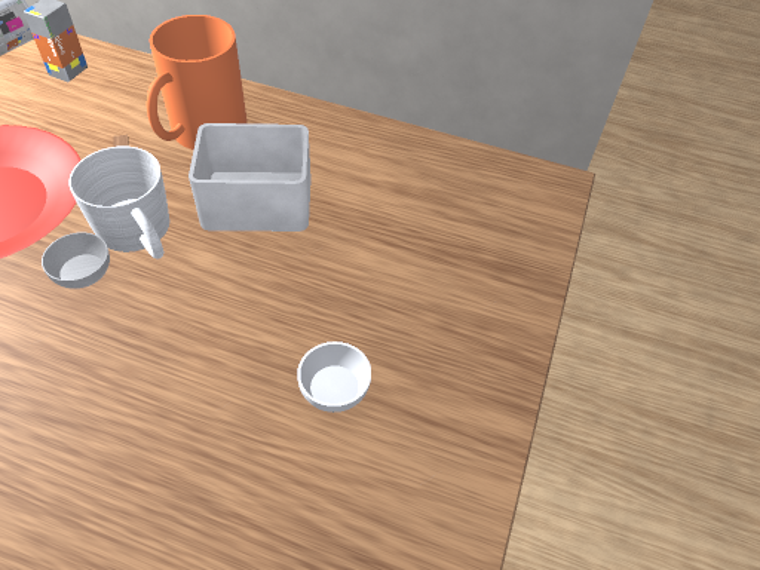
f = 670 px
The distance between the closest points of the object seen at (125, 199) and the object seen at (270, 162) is 0.025 meters.
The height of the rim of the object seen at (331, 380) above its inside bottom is 0.023 meters.
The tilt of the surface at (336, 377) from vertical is 90 degrees.
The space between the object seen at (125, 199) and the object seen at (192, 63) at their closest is 0.045 meters.
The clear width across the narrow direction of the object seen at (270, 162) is 0.076 meters.
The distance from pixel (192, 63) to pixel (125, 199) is 0.152 meters.
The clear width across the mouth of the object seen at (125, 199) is 0.077 meters.
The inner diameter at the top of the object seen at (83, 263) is 0.055 meters.
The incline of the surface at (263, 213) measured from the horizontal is 90 degrees.
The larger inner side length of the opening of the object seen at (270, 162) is 0.099 meters.
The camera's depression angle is 52 degrees.
